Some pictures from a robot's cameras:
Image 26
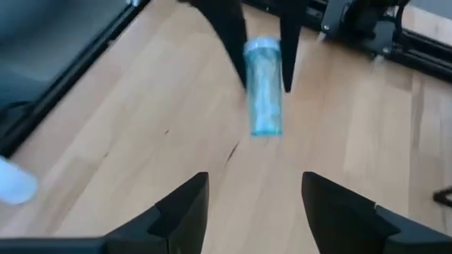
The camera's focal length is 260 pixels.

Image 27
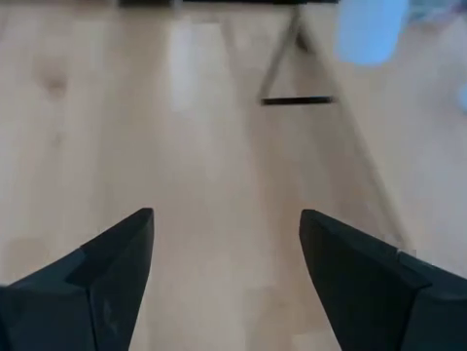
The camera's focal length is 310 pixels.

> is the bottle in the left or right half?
right
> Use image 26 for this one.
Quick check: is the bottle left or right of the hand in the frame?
left
